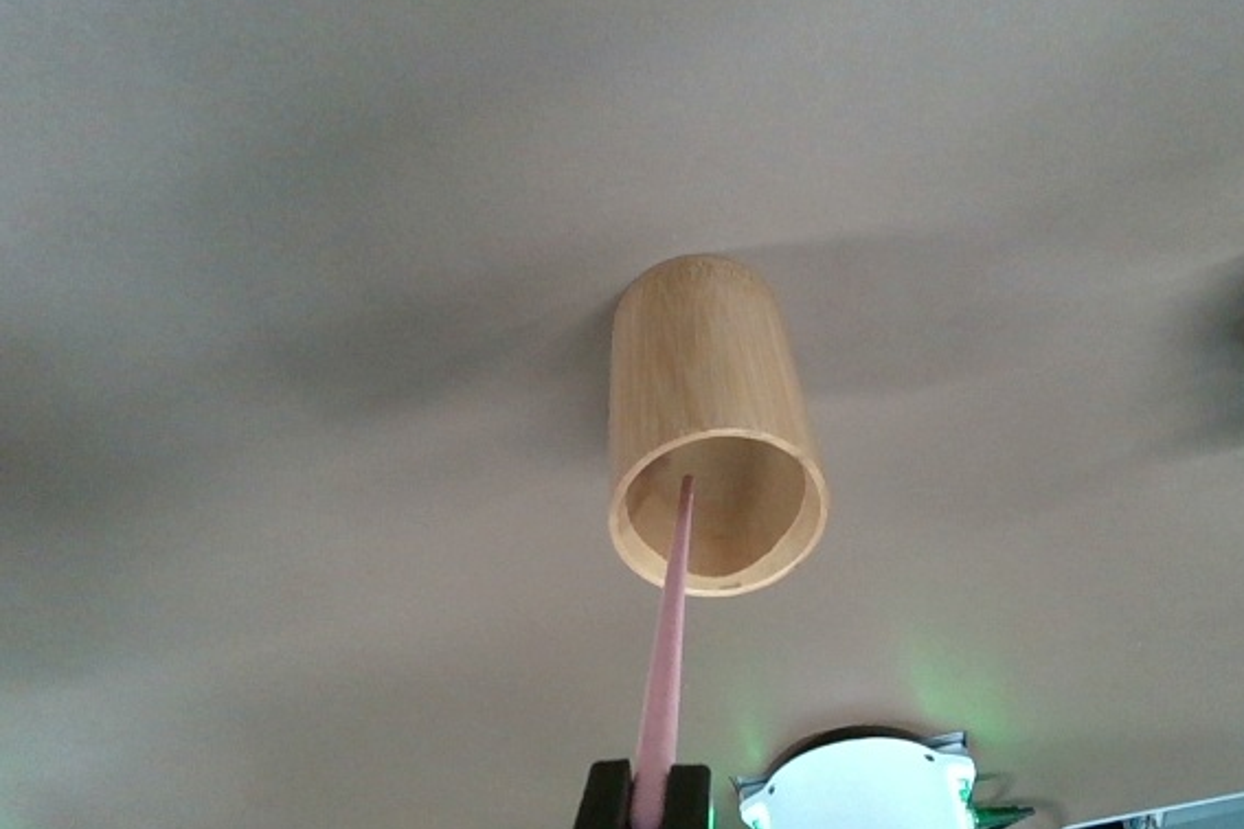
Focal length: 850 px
| the wooden cup located at (705, 387) breadth | 7.4 centimetres |
| the wooden cup located at (705, 387) maximum length | 14.6 centimetres |
| line length the wooden cup located at (705, 387) to the thin pale-pink stick located at (654, 755) | 16.0 centimetres |
